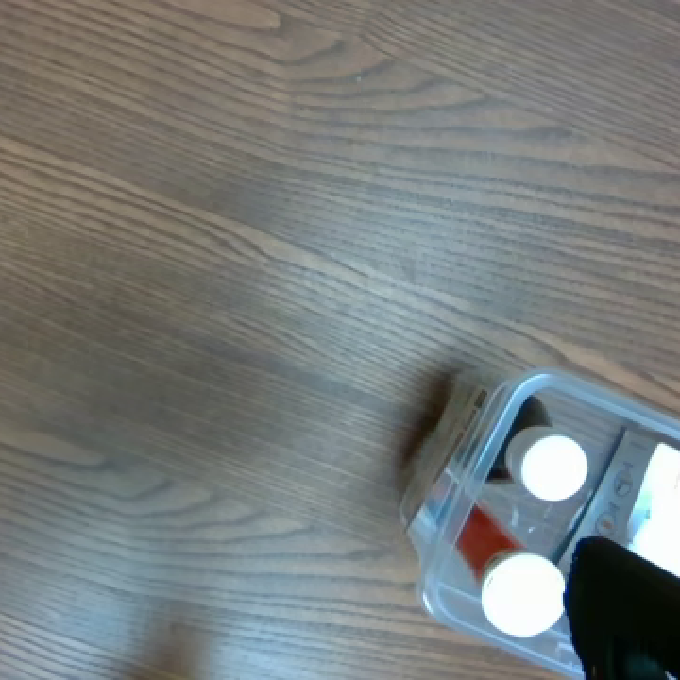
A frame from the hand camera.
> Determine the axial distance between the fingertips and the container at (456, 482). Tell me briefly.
About 6.3 inches, forward only.
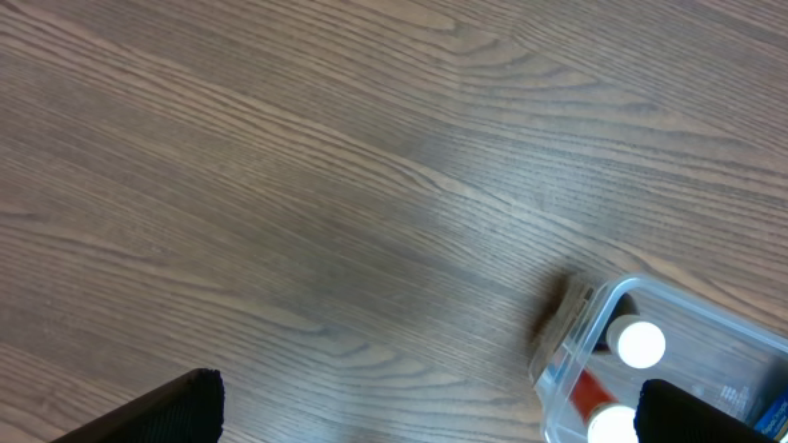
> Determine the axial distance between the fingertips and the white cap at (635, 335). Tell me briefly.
About 5.6 inches, forward only.
